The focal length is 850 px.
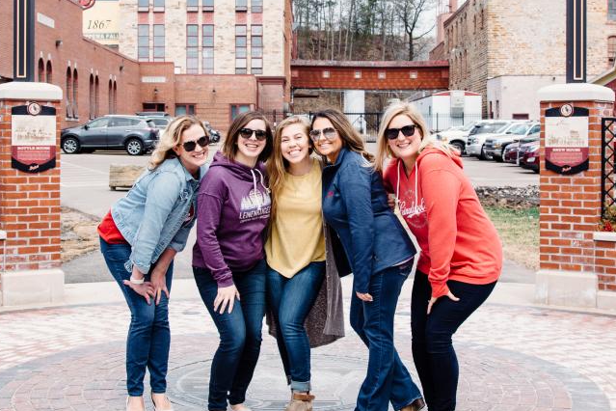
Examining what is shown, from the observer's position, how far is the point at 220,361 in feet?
14.8

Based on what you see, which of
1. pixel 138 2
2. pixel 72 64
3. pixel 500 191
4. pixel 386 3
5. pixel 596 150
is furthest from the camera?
pixel 386 3

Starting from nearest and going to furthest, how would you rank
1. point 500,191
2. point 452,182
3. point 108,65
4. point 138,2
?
1. point 452,182
2. point 500,191
3. point 108,65
4. point 138,2

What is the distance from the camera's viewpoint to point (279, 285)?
453 centimetres

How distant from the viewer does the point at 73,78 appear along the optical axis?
127ft

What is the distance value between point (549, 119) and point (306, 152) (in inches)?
156

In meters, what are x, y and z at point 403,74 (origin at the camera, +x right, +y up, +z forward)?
(6.38, 8.72, 55.87)

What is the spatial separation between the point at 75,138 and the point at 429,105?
788 inches

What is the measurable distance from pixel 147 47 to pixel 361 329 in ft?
180

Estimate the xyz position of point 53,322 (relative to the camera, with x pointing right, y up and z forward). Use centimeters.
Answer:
(-214, -98, 723)

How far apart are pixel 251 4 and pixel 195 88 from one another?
23.0ft

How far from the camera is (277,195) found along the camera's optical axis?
4513 millimetres

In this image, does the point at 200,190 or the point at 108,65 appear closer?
the point at 200,190

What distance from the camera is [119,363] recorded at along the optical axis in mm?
5964

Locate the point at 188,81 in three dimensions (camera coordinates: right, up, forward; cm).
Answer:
(-780, 809, 5480)

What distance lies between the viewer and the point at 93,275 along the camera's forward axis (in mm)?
9734

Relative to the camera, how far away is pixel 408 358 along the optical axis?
6.09 m

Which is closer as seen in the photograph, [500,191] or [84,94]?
[500,191]

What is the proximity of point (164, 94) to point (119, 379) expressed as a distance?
49.6m

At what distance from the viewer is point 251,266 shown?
4435 millimetres

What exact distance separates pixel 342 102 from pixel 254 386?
68.5 metres

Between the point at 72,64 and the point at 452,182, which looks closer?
the point at 452,182

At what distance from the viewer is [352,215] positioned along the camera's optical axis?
4.31 m
